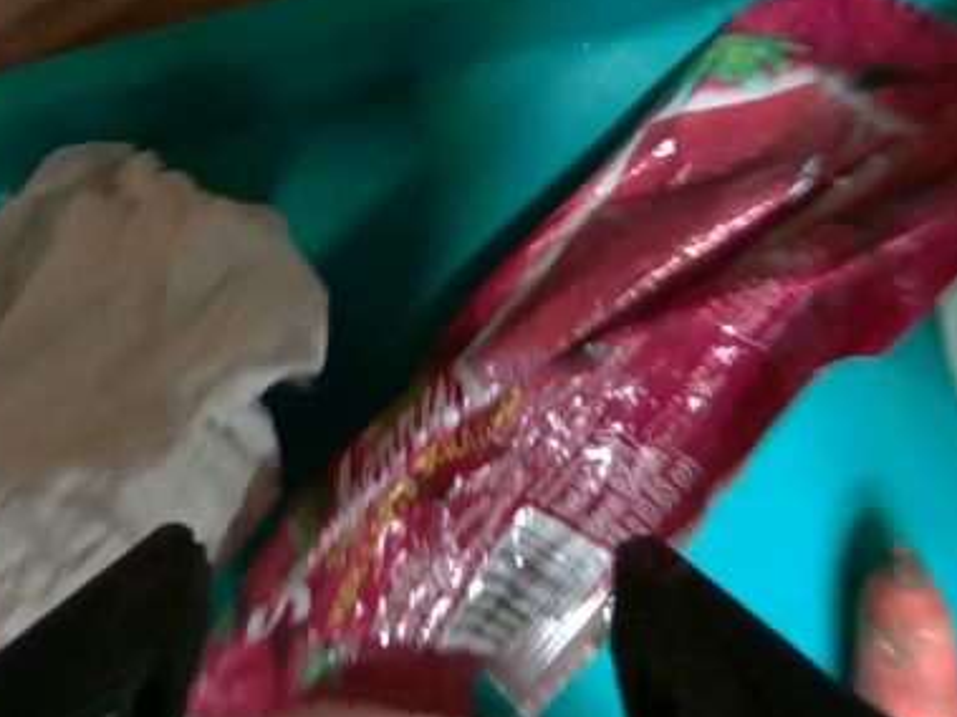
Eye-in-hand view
To approach the red wrapper from its side facing away from the gripper, should you come in from the right or left, in the camera's view? Format: JSON
=> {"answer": "right"}
From which side should air be blown at the red wrapper to move it toward the photo's middle, left or right? Format: JSON
=> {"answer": "right"}
